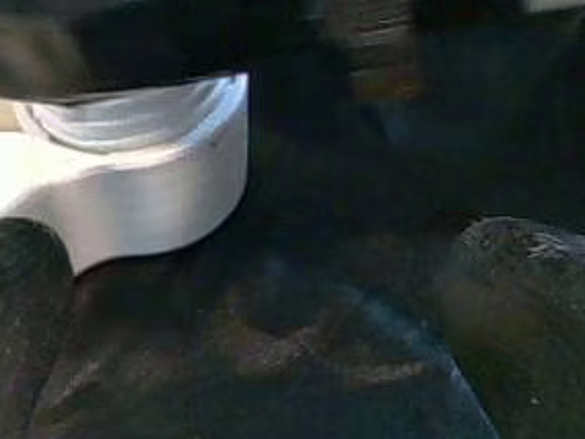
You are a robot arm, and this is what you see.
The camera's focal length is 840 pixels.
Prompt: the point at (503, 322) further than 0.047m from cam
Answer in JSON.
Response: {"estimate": true}

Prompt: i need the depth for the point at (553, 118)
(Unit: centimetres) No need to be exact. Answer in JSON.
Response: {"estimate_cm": 21}

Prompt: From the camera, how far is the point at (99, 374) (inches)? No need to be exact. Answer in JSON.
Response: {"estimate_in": 7}

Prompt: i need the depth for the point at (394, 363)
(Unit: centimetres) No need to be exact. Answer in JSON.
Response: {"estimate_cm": 18}

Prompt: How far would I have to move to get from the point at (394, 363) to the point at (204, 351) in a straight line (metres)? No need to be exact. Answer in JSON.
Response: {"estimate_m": 0.04}

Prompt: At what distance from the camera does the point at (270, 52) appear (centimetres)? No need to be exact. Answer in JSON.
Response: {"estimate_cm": 12}

